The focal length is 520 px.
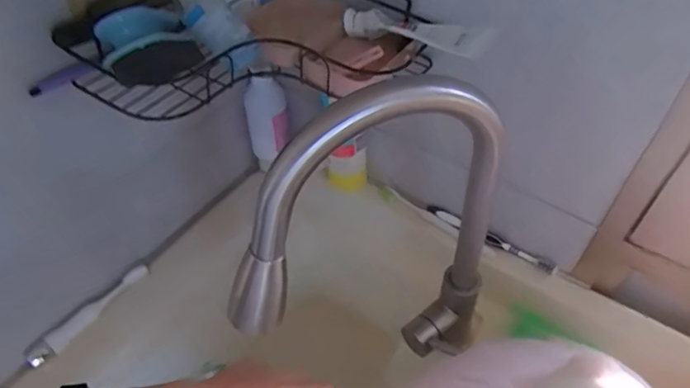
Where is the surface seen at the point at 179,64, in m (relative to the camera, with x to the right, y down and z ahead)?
(-0.157, -0.123, 0.497)

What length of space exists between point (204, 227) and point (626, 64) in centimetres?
59.4

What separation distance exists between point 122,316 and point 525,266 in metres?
0.534

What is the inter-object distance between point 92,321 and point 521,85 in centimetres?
60.9

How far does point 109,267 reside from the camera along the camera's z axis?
69.2 centimetres

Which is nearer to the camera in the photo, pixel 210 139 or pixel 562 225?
pixel 562 225

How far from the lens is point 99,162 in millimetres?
621

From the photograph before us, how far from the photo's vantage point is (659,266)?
0.604m

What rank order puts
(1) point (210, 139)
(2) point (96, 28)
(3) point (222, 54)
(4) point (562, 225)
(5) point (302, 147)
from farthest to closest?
(1) point (210, 139), (4) point (562, 225), (3) point (222, 54), (2) point (96, 28), (5) point (302, 147)

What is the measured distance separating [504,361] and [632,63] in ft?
1.169

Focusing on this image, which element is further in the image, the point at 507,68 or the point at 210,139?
the point at 210,139

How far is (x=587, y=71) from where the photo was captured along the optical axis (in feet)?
1.950

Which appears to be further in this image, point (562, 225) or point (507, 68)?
point (562, 225)

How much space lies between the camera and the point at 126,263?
708 millimetres

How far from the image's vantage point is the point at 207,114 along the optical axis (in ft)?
2.436

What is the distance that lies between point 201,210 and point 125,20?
396mm

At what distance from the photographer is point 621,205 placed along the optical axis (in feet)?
1.891

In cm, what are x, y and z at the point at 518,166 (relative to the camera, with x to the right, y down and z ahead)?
(22.0, -3.5, 66.2)

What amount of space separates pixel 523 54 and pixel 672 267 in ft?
0.972

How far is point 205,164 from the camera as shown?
77.8cm

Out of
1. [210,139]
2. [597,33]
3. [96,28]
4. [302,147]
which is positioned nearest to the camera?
[302,147]

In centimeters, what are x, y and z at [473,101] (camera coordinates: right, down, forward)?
(9.7, -7.0, 39.5)

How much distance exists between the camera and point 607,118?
61.0cm
